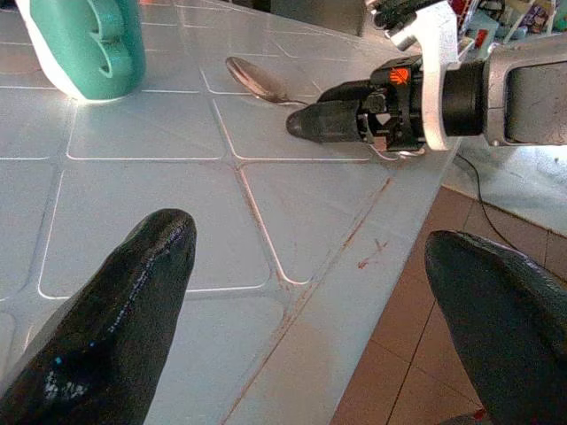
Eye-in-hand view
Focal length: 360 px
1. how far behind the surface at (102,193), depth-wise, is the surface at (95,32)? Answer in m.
0.035 m
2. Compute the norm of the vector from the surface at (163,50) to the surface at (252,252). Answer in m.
0.317 m
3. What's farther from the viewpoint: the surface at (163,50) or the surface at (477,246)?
the surface at (163,50)
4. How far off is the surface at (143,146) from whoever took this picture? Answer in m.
0.251 m
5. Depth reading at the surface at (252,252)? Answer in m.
0.189 m
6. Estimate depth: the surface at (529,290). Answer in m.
0.067 m
